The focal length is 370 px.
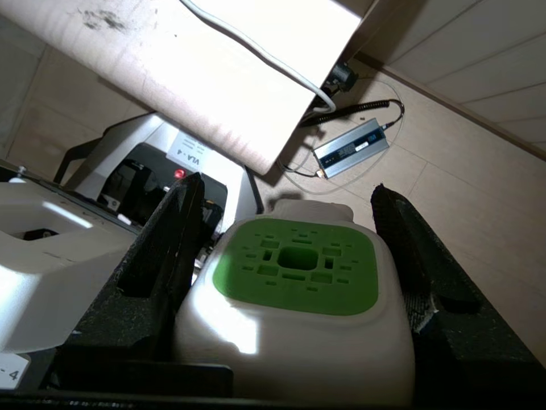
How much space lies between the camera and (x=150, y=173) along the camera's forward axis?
90.5 centimetres

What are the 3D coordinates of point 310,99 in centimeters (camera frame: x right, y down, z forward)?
(4.2, -12.0, 42.1)

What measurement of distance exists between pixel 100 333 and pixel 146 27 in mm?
416

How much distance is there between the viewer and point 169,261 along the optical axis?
95mm

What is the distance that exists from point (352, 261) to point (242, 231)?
32mm

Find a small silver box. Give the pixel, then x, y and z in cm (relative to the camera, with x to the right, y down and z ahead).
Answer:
(350, 147), at (23.4, -17.7, 112.8)

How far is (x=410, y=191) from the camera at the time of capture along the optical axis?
1.157 m

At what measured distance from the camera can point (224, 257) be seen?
9.5 centimetres

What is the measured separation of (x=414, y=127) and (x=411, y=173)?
0.460 ft

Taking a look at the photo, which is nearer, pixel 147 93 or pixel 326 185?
pixel 147 93

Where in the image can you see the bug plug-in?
(297, 302)

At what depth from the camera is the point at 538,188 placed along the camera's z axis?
45.10 inches

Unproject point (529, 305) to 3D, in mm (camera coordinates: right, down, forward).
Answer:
(815, 320, 1195)

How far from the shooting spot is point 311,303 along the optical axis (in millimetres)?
83

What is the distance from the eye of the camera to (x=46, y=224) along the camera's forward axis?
38.8cm

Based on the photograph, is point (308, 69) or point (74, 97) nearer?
point (308, 69)

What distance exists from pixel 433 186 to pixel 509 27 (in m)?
0.566

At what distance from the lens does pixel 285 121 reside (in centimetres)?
42.5

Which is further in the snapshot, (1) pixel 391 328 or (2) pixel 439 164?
(2) pixel 439 164
